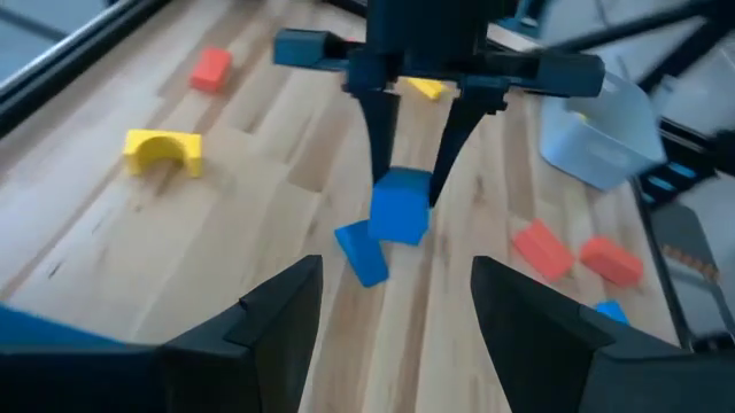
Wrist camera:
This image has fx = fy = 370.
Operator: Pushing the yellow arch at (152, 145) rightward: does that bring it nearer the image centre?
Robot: yes
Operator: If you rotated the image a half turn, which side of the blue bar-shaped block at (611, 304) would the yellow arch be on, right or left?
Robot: right
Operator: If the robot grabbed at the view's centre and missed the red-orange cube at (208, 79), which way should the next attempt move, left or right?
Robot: left
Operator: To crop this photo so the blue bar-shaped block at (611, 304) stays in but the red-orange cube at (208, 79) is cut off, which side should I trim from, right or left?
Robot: left
